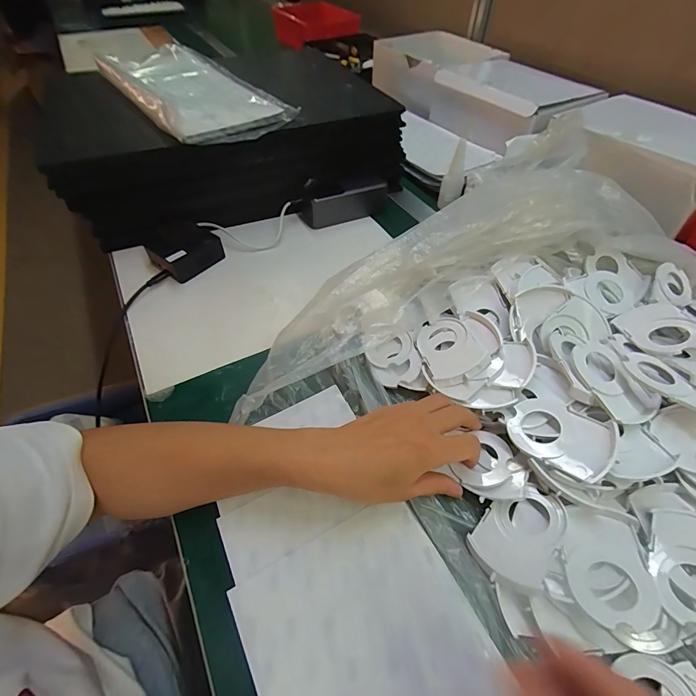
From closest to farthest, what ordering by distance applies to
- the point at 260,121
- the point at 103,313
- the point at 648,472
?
1. the point at 648,472
2. the point at 260,121
3. the point at 103,313

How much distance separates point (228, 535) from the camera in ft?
0.988

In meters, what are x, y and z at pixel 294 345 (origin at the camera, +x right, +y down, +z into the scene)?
(-0.055, -0.002, 0.387)

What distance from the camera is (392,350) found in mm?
409

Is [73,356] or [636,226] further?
[73,356]

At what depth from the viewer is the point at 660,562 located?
0.874 ft

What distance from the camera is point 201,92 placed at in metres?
0.546

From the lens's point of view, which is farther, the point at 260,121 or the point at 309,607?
the point at 260,121

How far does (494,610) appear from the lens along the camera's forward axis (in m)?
0.272

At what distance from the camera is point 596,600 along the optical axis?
10.11 inches

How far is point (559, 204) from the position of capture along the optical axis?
1.338ft

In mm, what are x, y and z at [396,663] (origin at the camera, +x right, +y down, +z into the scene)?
(33, 213, 250)

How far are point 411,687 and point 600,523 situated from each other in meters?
0.184

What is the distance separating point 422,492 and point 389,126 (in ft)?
1.738

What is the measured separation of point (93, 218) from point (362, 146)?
0.392 meters

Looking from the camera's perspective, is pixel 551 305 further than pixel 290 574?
Yes

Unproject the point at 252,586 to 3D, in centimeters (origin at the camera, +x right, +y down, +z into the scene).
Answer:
(-7.1, 17.9, 27.8)

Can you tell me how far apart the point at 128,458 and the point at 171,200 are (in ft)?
1.230

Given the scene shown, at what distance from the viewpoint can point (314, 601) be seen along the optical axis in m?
0.272

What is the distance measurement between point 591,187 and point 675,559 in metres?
0.360

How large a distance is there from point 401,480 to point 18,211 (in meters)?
0.537

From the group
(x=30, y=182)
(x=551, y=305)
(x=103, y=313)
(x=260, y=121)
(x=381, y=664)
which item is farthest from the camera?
(x=103, y=313)

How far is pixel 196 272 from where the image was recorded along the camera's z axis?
49.9cm
